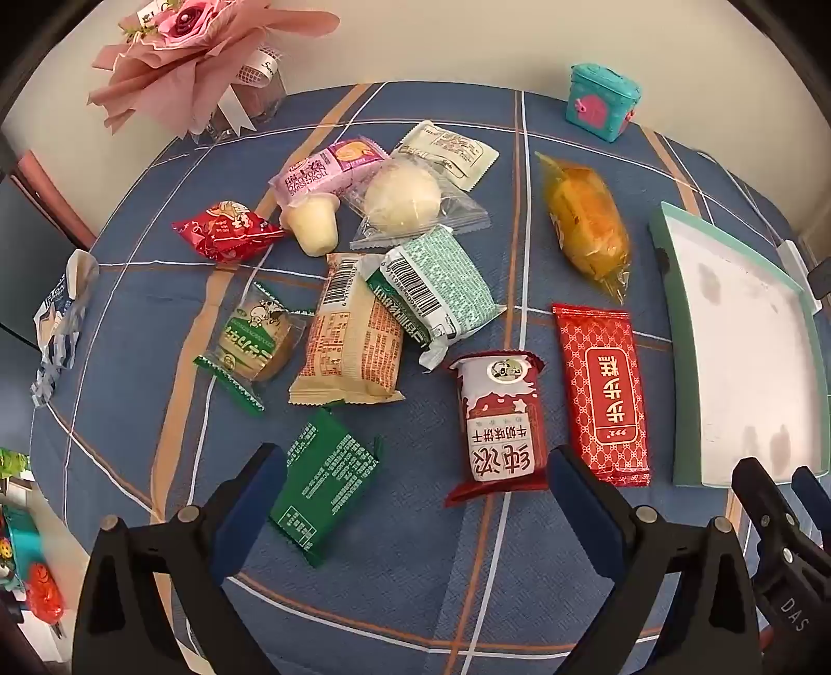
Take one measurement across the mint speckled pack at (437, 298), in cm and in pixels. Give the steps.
Actual span ≈ 6.0 cm
Opposite edges: (400, 245), (464, 337)
Apparent span = sqrt((464 - 400)^2 + (337 - 245)^2) = 112 px
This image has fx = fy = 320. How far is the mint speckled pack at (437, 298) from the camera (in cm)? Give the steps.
Distance from the camera = focal length * actual span / apparent span = 320 * 6.0 / 112 = 17.1 cm
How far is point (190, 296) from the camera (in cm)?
22.5
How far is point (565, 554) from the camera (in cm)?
14.2
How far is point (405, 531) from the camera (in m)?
0.156
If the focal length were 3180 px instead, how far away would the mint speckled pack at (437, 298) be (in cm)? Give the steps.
Distance from the camera = focal length * actual span / apparent span = 3180 * 6.0 / 112 = 170.4 cm
